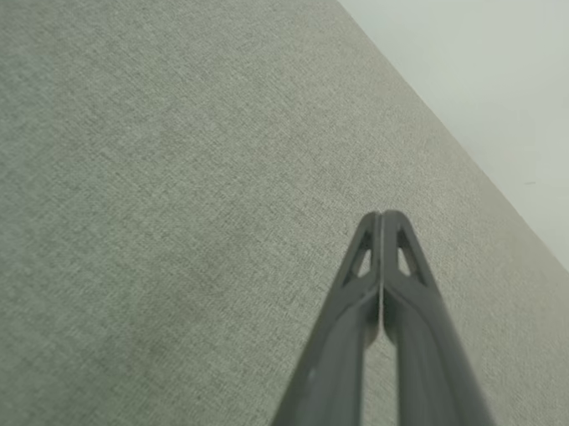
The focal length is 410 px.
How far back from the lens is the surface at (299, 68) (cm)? 33.7 centimetres
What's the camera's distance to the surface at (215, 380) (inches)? 7.0 inches
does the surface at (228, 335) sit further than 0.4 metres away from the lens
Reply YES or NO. NO
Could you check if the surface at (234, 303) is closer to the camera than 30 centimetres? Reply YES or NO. YES
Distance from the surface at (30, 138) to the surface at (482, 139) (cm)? 58.9 centimetres
